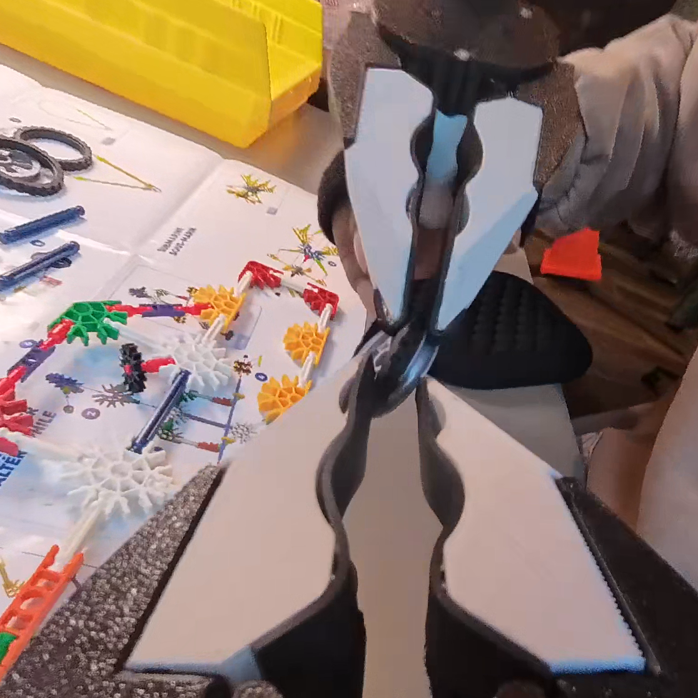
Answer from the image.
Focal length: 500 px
Q1. Camera distance of point [299, 366], in mm?
A1. 298 mm

Q2. How do point [176, 539] and point [414, 633] compare, which is closer to the camera?
A2. Point [176, 539]

Q3. Where along the depth axis is point [67, 678], counting from the camera, in mm?
A3. 60 mm

Q4. Checking: how far is point [618, 449] from my camera right now, in mm?
A4. 306 mm

Q5. Looking at this photo, what's the depth of point [553, 46], in mm?
A5. 205 mm

